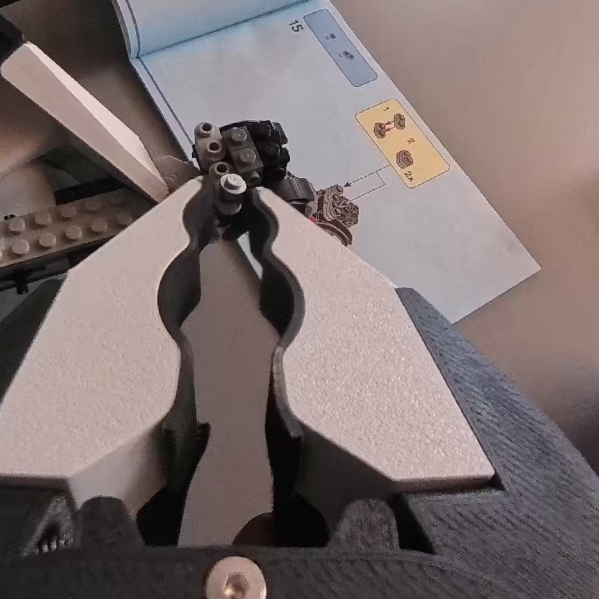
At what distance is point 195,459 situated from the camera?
0.204 metres

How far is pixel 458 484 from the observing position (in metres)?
0.071

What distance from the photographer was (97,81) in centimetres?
24.4

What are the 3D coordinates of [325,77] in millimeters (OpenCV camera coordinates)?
(12, -123, 275)

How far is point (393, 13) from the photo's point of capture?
30.4 cm

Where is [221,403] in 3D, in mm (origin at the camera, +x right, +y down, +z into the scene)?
(-34, 41, 214)

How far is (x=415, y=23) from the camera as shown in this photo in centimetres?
30.5

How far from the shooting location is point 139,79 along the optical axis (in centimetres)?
25.0

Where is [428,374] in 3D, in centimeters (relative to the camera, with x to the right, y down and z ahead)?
(1.9, 1.1, 8.4)

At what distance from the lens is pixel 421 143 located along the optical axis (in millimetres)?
275

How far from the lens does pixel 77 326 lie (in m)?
0.083

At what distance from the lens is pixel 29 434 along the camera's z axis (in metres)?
0.067
